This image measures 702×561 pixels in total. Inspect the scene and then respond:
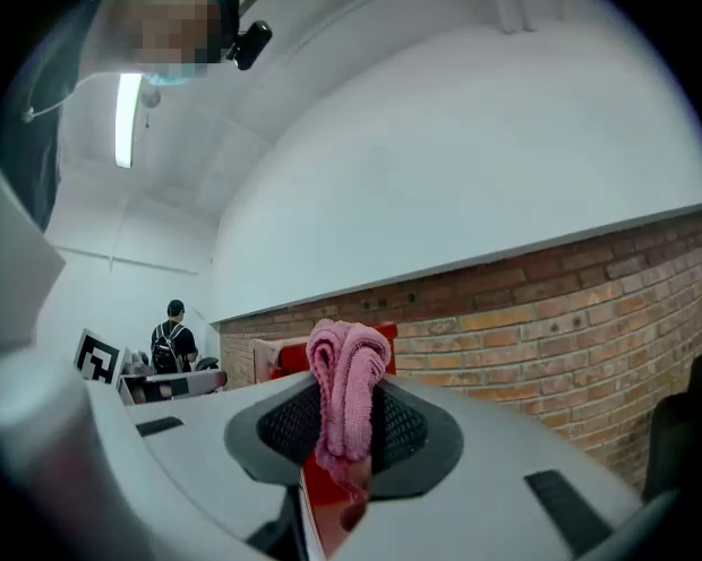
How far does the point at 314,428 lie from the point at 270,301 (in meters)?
0.916

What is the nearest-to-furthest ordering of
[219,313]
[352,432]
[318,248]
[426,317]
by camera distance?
[352,432] < [426,317] < [318,248] < [219,313]

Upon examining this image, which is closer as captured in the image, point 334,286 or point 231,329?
point 334,286

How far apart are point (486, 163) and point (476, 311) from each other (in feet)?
1.486

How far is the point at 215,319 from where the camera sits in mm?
1538

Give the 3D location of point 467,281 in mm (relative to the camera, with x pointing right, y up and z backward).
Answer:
(381, 0, -499)

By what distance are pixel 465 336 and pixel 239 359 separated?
1.847 m

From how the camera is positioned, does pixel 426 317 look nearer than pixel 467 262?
No

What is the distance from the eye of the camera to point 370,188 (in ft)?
1.932

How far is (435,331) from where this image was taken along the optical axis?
53.6 cm

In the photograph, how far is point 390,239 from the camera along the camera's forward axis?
0.524 meters

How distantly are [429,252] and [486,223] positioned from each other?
172mm

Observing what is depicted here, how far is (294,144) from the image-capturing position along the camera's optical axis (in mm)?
1030

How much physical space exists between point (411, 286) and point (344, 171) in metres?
0.569

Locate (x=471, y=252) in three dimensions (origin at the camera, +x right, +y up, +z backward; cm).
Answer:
(31.0, 7.2, -38.4)

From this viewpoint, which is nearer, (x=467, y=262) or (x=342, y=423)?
(x=342, y=423)

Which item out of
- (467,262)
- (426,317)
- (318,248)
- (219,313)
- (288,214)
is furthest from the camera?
(219,313)

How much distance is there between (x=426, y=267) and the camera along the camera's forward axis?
453 millimetres

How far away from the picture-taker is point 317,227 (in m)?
0.729

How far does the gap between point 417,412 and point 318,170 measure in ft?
3.249

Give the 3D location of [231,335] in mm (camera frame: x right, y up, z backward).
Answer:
(-1309, -598, -1591)

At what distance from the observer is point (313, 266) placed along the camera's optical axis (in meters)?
0.716

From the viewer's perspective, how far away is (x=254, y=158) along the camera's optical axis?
1425 millimetres
